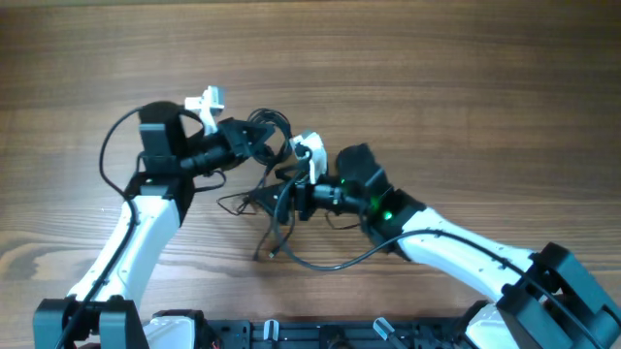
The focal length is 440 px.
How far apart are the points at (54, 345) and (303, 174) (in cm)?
39.9
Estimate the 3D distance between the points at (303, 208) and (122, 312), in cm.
32.1
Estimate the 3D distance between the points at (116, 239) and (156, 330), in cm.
15.3
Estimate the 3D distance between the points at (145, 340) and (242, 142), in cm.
34.9
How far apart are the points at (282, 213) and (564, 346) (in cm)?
39.4
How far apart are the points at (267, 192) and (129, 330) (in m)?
0.311
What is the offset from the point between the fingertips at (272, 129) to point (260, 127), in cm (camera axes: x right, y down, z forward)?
-1.8, -0.1, -1.8
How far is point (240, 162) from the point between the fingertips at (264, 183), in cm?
5.7
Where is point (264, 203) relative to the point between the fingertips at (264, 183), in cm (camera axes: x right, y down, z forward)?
0.5, 3.0, -5.0
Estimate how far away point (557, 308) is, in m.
0.467
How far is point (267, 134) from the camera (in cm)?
75.7
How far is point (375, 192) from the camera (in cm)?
60.5
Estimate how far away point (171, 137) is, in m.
0.625
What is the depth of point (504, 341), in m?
0.568
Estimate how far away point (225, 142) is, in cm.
69.6
